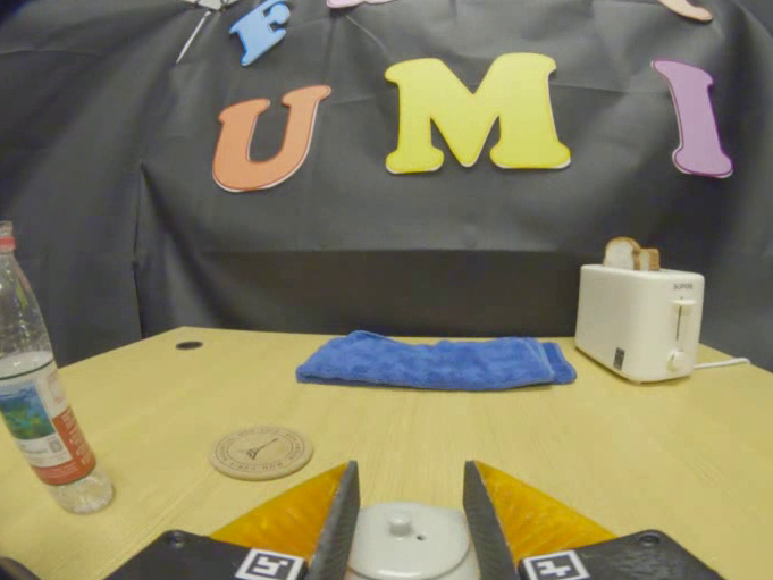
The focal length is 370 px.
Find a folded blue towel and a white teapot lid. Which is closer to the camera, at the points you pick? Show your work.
Folded blue towel: at (435, 360), depth ≈ 52.1 cm
White teapot lid: at (406, 545), depth ≈ 10.4 cm
Compare the depths: 10.4 < 52.1
Answer: white teapot lid
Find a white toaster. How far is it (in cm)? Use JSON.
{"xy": [639, 320], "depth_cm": 42.2}
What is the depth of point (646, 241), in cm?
58.7
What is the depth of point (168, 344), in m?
0.698
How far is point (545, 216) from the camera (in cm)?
63.2
